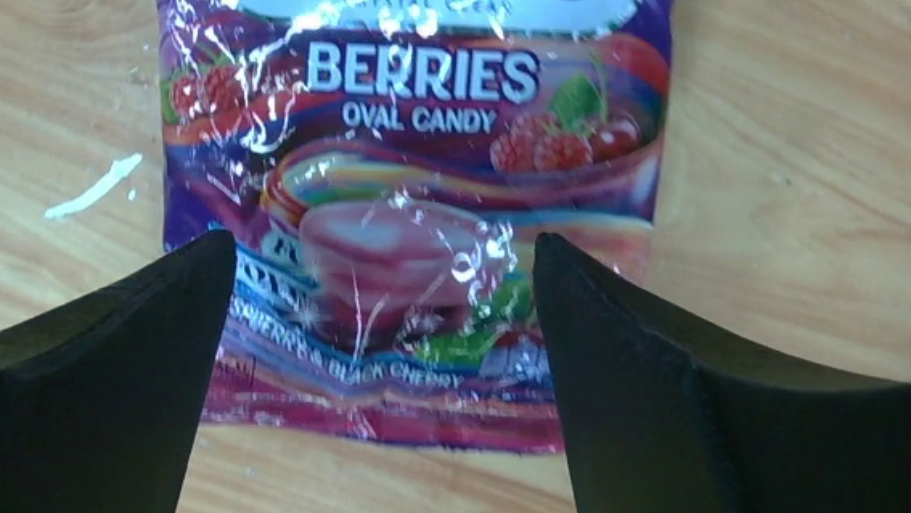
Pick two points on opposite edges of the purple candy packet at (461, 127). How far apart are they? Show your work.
Real size ≈ 12.3 cm
Edge pixels: (163, 125), (663, 129)
Size in pixels = √((663 - 163)² + (129 - 125)²) = 500 px
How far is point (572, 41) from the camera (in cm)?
14.1
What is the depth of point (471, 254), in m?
0.157
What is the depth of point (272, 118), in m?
0.148
